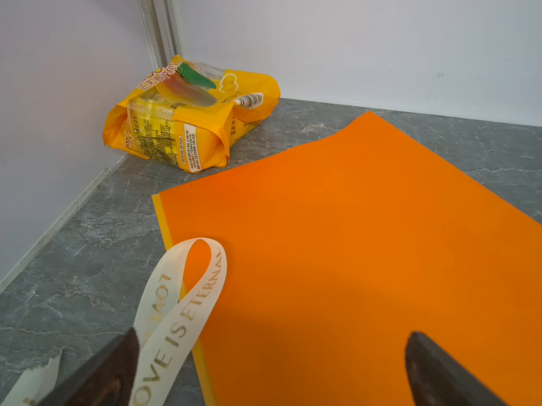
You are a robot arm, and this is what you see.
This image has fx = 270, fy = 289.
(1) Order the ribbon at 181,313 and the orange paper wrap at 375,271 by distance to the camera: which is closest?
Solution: Going with the ribbon.
